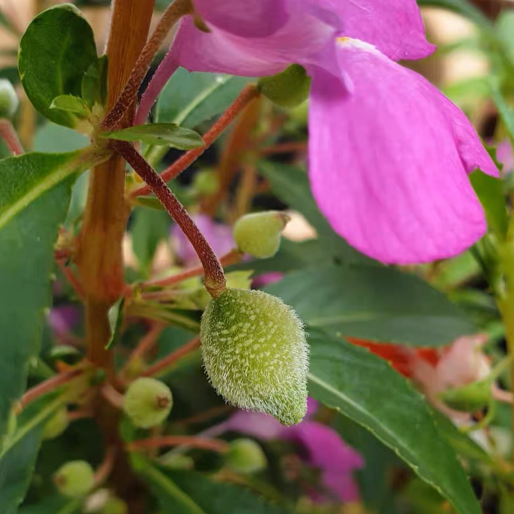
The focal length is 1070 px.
Input: What is the length of the red stem located at 178,215 at its widest or tallest, whichever is longer? Answer in millimeters. Roughly is fine. Return JSON.
Output: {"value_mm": 18}
Input: Determine the length of the green seed pod located at 256,353. Answer in millimeters. Roughly is fine. Return JSON.
Output: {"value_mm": 15}
Input: Could you tell me the width of the pink petal located at 394,160? Answer in millimeters. Roughly is fine. Return JSON.
Output: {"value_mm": 22}
Input: In this picture, how far from the camera is the green leaf located at 374,304? Answer in millimeters. Roughly is fine. Return JSON.
Output: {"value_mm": 162}
